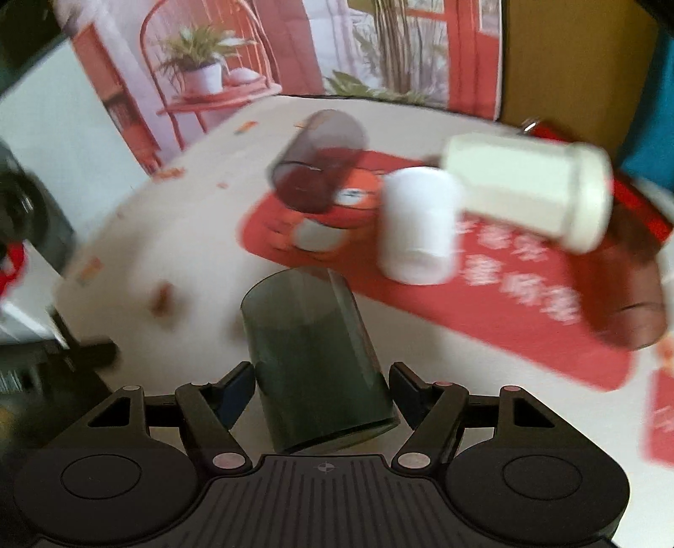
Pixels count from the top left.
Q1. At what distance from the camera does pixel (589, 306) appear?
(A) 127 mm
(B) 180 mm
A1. B

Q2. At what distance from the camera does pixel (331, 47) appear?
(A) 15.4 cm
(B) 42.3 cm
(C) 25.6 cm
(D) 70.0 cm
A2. B

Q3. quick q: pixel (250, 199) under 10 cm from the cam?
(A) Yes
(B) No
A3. B

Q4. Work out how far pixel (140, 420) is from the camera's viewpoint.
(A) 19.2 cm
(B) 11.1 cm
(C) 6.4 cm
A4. C

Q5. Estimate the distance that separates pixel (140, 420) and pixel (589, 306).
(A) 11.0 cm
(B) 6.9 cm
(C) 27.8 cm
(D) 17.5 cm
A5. C

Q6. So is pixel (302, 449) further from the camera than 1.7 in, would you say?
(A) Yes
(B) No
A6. A

